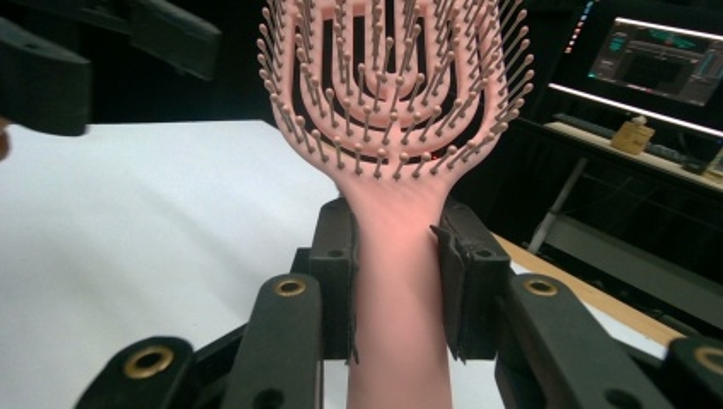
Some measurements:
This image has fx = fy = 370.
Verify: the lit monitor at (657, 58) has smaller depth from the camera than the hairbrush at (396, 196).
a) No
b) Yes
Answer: a
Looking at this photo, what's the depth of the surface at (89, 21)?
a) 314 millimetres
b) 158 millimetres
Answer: b
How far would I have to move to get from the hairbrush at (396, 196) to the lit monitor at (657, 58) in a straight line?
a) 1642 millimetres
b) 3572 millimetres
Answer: a
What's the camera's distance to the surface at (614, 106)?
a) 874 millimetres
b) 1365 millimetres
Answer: b
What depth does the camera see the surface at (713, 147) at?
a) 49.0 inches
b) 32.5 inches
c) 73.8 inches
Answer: a
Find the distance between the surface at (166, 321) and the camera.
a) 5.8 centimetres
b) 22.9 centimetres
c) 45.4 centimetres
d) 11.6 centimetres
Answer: b
